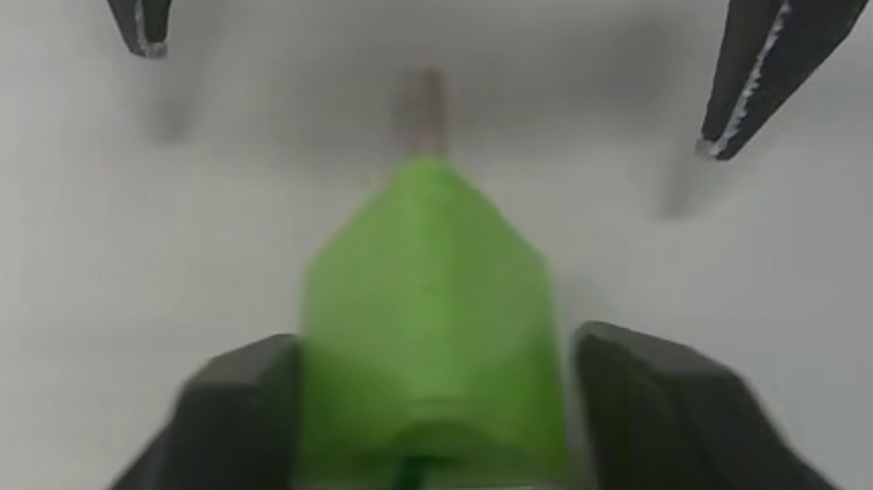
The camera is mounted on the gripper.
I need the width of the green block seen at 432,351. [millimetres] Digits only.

31

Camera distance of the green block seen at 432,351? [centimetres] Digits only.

8.1

